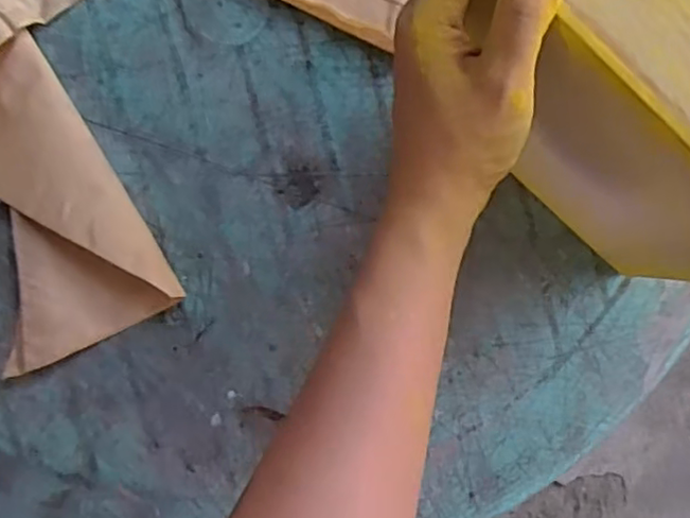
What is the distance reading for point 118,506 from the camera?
529 mm

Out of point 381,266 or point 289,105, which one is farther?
point 289,105

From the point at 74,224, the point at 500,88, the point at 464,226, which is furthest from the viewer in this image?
the point at 74,224

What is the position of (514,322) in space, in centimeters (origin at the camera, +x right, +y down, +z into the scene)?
(13.8, 5.2, 53.3)

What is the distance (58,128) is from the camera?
507 millimetres

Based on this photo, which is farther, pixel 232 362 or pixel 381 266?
pixel 232 362

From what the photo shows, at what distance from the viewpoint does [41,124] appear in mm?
506

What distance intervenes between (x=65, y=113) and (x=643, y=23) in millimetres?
391

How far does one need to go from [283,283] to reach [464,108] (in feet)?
0.919

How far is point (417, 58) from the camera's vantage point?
0.983 ft

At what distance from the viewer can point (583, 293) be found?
53.2 cm

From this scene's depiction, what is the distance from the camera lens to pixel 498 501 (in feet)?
1.755

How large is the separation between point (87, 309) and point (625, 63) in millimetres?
405

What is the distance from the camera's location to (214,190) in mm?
534

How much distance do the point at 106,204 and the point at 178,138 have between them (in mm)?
72

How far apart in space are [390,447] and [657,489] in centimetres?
116.7

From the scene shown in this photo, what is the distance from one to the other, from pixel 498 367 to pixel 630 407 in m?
0.118

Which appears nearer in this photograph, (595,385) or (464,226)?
(464,226)

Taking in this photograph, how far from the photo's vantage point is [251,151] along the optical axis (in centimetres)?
53.5

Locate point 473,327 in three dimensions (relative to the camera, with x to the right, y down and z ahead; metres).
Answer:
(0.105, 0.056, 0.534)

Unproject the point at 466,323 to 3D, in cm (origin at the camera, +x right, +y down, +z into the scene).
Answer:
(10.0, 5.3, 53.4)

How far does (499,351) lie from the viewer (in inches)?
20.96

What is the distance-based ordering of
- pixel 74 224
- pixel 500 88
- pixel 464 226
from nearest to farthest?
pixel 500 88, pixel 464 226, pixel 74 224
